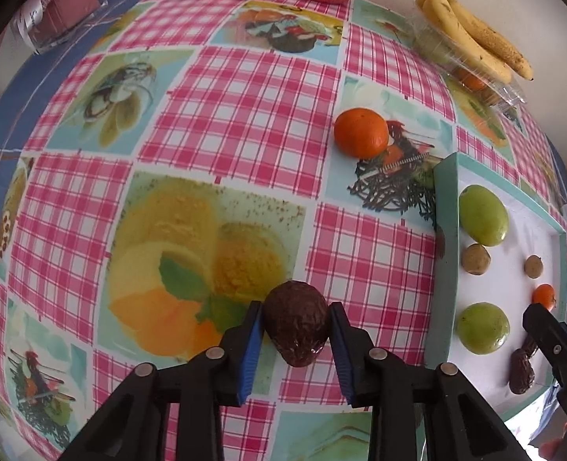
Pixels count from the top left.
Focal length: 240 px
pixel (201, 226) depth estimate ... 13.3 centimeters.
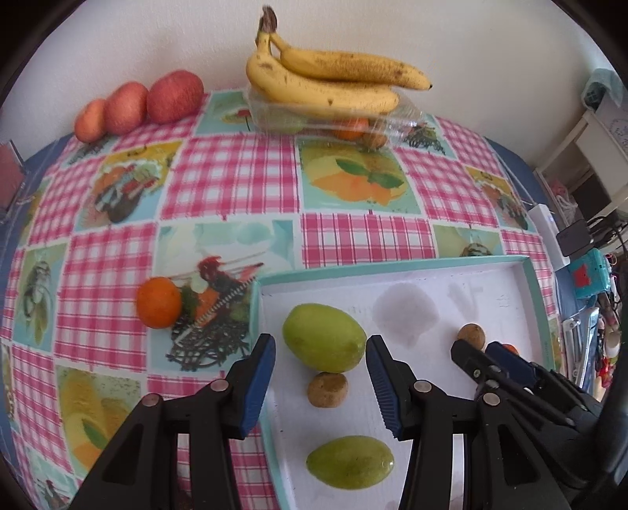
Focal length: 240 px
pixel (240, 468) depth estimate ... 12.2 centimeters.
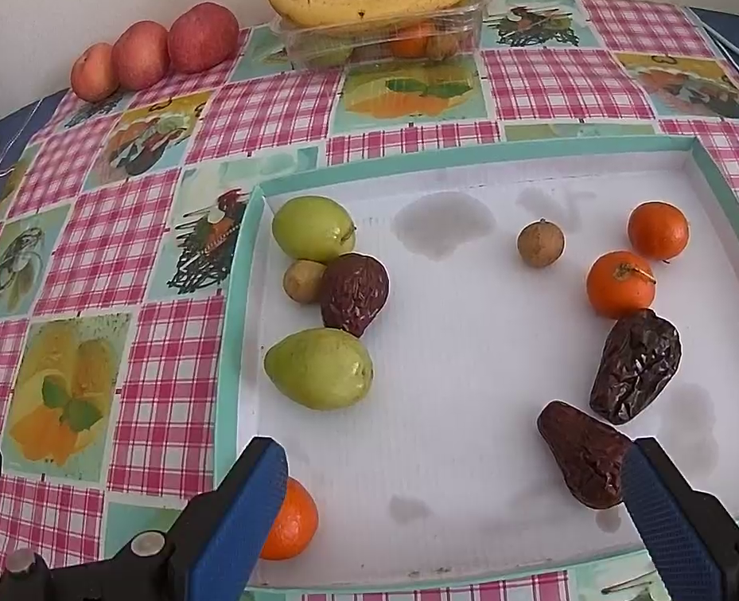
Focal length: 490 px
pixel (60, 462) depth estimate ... 25.7 centimeters.
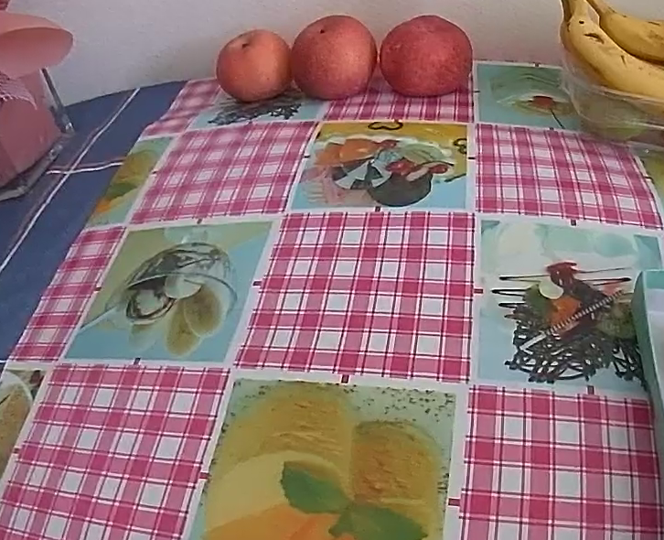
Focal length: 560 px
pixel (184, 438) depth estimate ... 26.9 centimeters.
